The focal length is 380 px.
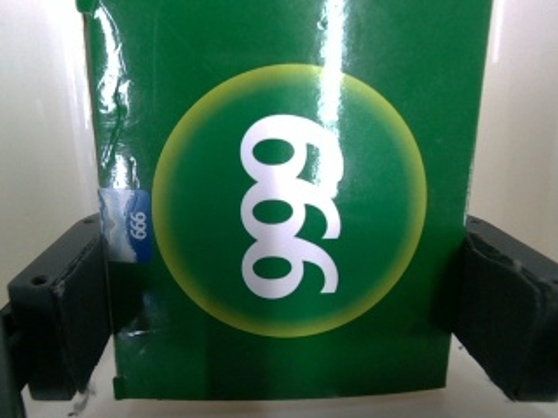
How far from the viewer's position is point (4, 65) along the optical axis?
0.483 feet

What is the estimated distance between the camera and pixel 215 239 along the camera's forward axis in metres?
0.07

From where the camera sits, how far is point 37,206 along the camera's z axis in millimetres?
160

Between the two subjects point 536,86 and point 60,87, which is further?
point 536,86

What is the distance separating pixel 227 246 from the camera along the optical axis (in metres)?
0.07

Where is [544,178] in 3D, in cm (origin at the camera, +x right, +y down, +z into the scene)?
(13.1, -1.5, 19.9)

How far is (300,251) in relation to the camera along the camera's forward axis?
6.7 cm

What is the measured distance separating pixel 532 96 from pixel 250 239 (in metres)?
0.18

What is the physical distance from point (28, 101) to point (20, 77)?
0.034ft

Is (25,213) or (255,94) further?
(25,213)

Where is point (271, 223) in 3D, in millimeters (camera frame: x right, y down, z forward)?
(-2, 3, 65)

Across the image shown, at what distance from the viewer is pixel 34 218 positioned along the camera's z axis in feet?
0.53

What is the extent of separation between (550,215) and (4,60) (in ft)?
0.87

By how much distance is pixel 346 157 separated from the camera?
0.213 ft

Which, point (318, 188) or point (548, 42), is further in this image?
point (548, 42)

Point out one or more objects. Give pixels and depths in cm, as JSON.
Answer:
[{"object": "glossy green box", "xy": [286, 105], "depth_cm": 6.2}]

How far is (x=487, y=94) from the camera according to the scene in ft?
0.61
